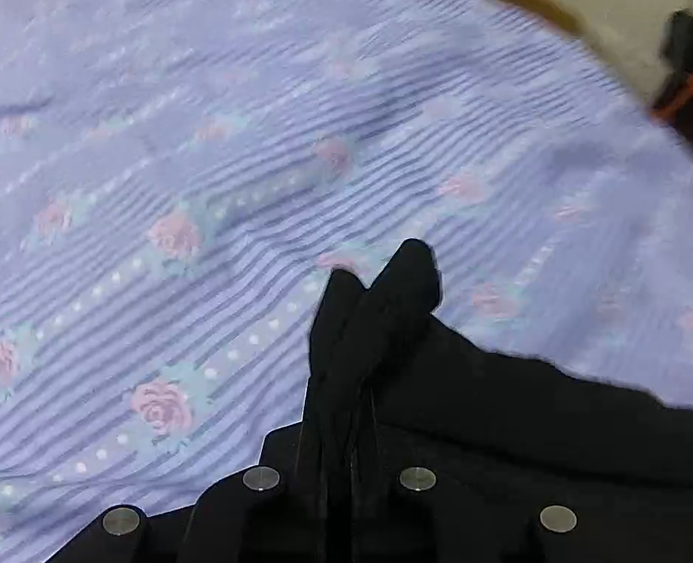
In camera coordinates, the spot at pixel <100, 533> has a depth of 6.2 cm.
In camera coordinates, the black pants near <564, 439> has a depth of 12.9 cm.
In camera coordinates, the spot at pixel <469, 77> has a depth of 27.1 cm.
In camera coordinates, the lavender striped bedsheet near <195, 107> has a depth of 22.1 cm.
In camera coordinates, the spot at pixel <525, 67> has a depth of 29.6 cm.
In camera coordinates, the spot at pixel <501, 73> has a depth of 28.3 cm.
